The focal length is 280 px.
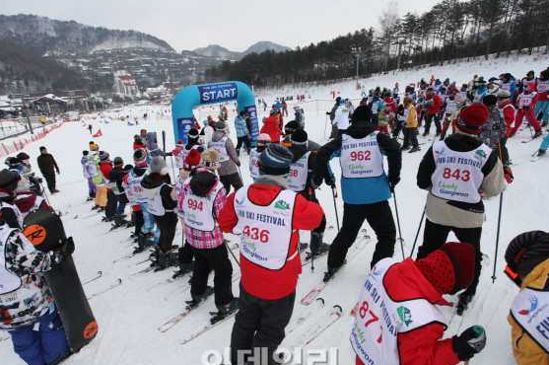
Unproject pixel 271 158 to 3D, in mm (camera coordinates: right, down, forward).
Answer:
(-23, -186, 2114)

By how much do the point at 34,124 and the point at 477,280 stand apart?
5884cm

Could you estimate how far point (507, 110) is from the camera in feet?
20.7

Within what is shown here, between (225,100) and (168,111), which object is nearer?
(225,100)

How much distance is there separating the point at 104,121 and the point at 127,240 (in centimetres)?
3784

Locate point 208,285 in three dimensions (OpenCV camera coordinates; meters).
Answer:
(-0.93, 1.44, 3.90)

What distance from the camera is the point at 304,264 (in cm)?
422

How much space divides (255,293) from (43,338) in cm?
237

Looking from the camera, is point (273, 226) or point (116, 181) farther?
point (116, 181)

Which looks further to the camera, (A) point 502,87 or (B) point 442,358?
(A) point 502,87

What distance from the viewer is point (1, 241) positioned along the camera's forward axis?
2.33 meters

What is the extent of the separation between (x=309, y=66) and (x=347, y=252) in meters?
49.4

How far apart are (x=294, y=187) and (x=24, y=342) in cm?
340

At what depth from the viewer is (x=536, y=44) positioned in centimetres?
2985

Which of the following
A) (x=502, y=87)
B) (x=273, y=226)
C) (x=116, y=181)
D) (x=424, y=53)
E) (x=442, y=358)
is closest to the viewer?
(x=442, y=358)

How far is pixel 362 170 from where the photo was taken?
3.19 m

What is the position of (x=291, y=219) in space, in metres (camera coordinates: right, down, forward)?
(0.12, 0.27, 2.07)

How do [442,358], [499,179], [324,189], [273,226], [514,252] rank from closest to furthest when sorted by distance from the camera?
[442,358] < [514,252] < [273,226] < [499,179] < [324,189]

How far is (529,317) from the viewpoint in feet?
3.95

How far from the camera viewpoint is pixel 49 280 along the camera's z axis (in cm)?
270

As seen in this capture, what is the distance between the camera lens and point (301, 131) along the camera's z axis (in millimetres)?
3856

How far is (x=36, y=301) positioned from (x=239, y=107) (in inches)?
399

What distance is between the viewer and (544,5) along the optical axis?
26.4 meters
